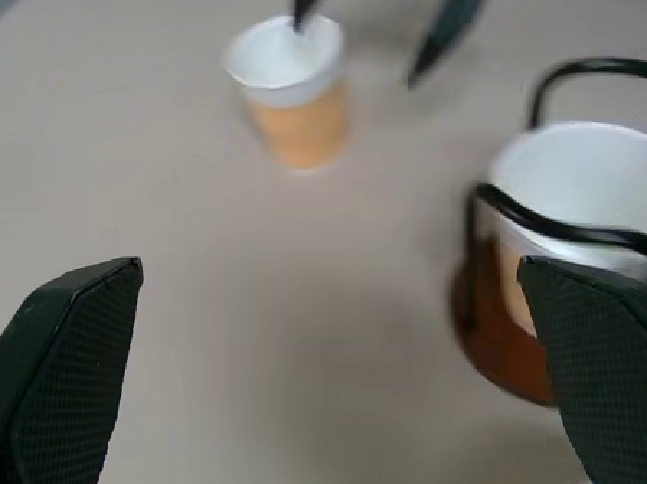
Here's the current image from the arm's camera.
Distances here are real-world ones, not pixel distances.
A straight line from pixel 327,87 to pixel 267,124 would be 1.8 inches long.
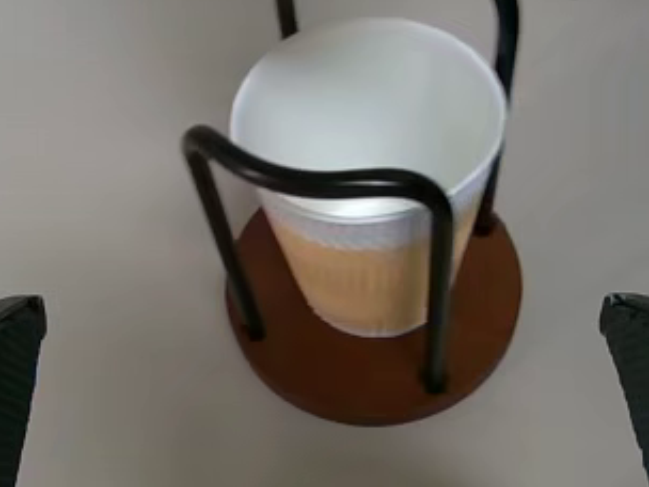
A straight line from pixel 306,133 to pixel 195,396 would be 4.4 inches long.
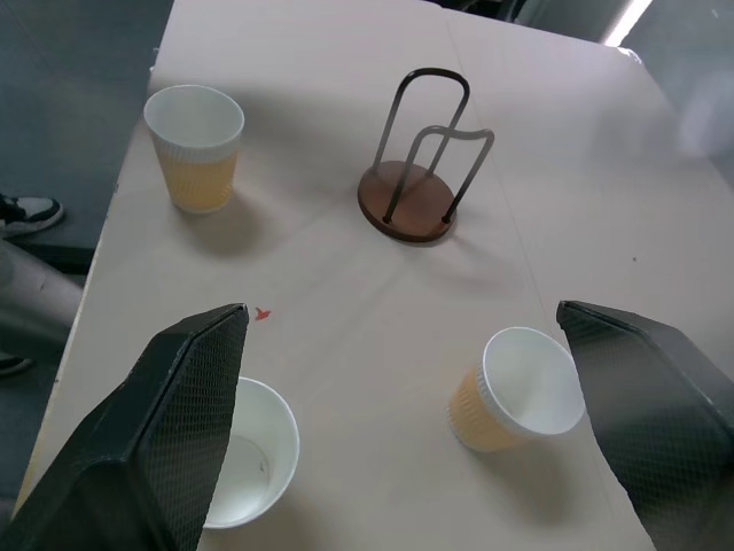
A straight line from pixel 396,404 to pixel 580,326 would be 10.3 inches long.
